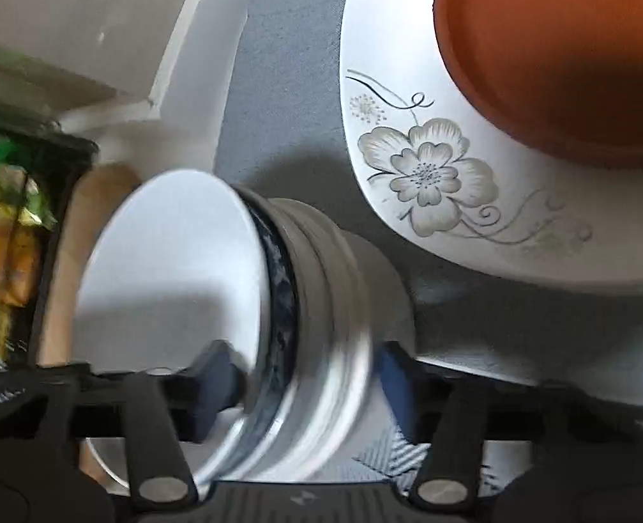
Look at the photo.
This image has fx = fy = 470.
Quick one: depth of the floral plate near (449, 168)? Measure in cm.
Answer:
About 17.8 centimeters
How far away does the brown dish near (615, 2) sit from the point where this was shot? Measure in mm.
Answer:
About 141 millimeters
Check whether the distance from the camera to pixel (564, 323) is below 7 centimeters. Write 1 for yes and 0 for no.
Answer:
0
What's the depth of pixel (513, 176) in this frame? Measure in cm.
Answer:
About 16.5 centimeters
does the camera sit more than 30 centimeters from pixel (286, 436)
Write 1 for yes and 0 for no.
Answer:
0
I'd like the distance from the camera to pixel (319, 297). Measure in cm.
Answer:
About 14.3 centimeters
